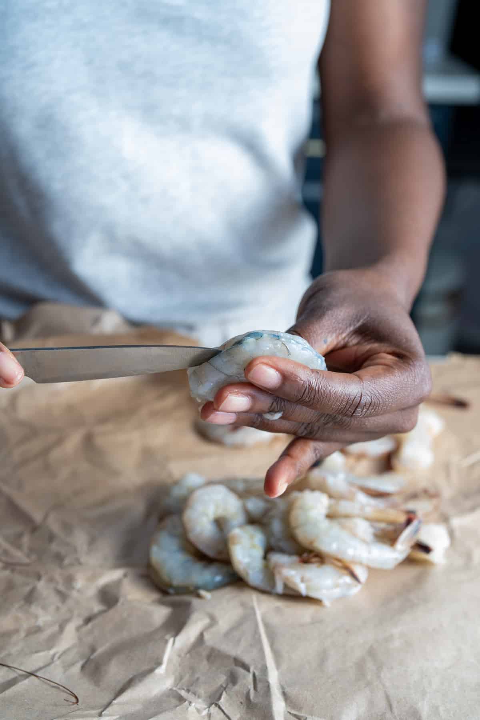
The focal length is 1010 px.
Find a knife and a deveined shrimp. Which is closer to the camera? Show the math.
Knife: pixel (108, 361), depth ~ 59.0 cm
Deveined shrimp: pixel (340, 538), depth ~ 65.5 cm
Compare the depths: 59.0 < 65.5
Answer: knife
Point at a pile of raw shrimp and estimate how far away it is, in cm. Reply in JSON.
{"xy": [292, 533], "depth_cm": 67.6}
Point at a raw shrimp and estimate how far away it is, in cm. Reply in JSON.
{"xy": [244, 354], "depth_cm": 59.0}
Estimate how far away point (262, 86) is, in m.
0.800
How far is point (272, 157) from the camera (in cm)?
84.6
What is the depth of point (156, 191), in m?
0.825
